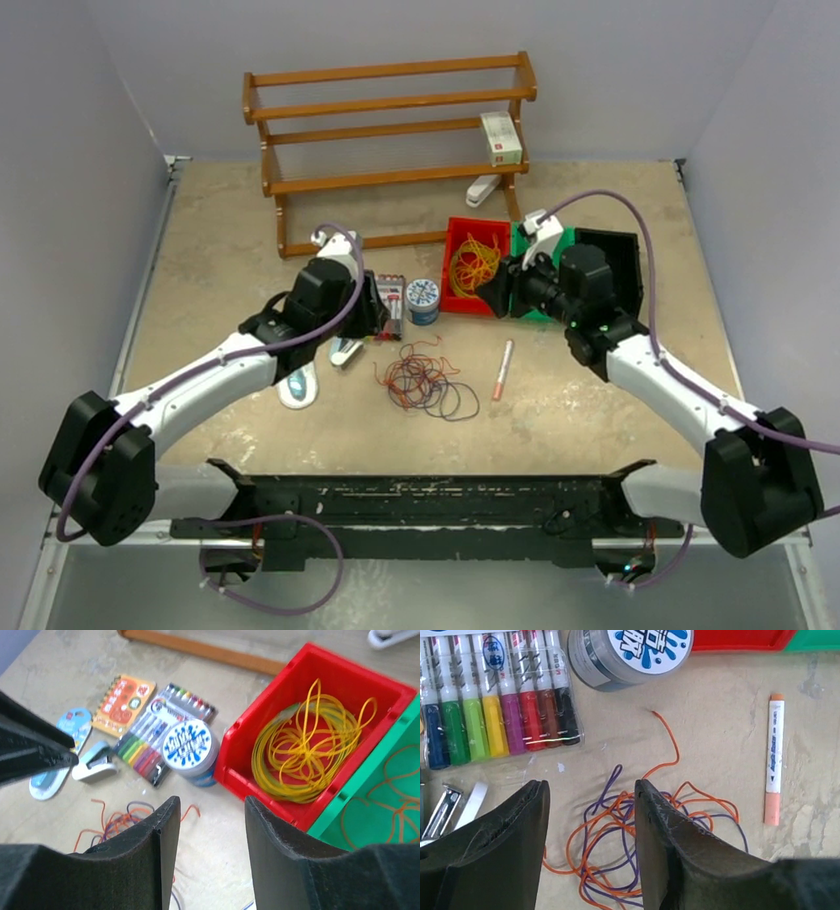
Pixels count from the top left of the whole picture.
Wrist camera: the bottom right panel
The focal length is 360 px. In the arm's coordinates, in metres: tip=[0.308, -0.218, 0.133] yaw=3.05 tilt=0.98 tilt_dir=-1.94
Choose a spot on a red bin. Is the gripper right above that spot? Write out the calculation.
Red bin: pixel (751, 635)
Spot straight below the gripper: (534, 775)
Gap right in the picture ≈ 0.163 m
Gap up in the picture ≈ 0.110 m
Picture right, in the arm's axes = (cos(yaw), sin(yaw)) = (cos(3.05), sin(3.05)) = (-0.996, 0.091)
Picture up, in the arm's axes = (-sin(yaw), cos(yaw)) = (-0.091, -0.996)
Move = gap right * picture right + gap up * picture up = 0.163 * (-0.996, 0.091) + 0.110 * (-0.091, -0.996) = (-0.172, -0.095) m
New position = tip + move = (0.308, -0.218) + (-0.172, -0.095) = (0.136, -0.313) m
Length of the move = sqrt((-0.172)^2 + (-0.095)^2) = 0.196 m
Lined up (within 0.02 m)? 0.196 >= 0.02, so no
